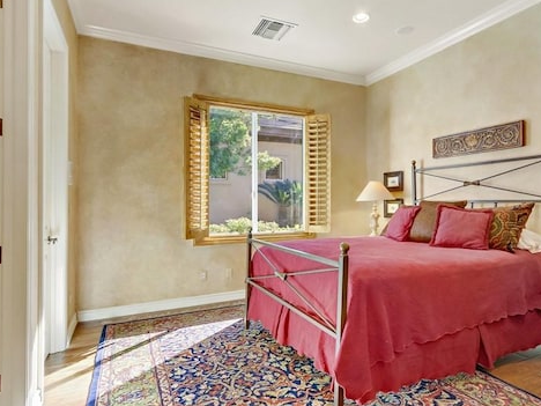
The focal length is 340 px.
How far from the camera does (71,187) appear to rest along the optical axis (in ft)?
10.6

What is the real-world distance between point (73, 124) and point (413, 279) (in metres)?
3.19

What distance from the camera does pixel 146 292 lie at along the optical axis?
381 cm

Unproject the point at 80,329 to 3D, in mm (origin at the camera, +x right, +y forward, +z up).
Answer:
(-1755, 3365, -1172)

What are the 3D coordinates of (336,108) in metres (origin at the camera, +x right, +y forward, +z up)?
(0.94, 4.74, 1.33)

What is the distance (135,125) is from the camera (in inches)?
149

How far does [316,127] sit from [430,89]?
57.6 inches

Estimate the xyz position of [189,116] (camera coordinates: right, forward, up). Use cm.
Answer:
(-89, 392, 97)

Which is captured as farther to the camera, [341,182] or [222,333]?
[341,182]

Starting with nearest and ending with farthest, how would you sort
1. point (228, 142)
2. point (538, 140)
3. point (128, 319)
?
point (538, 140)
point (128, 319)
point (228, 142)

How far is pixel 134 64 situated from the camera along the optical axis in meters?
3.77

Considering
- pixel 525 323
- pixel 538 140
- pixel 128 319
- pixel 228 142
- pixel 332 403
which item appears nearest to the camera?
pixel 332 403

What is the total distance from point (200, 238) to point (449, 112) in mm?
3094

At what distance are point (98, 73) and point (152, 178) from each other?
1164 mm

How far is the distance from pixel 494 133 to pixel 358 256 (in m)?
1.97

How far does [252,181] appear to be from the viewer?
442 cm

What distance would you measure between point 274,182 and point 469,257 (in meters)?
2.72

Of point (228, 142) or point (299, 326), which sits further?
point (228, 142)

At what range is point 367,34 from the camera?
3572 mm

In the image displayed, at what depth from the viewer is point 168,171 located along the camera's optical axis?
3902 mm

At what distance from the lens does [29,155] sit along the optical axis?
183 cm

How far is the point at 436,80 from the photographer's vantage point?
3.76 m

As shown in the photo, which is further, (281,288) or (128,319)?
(128,319)
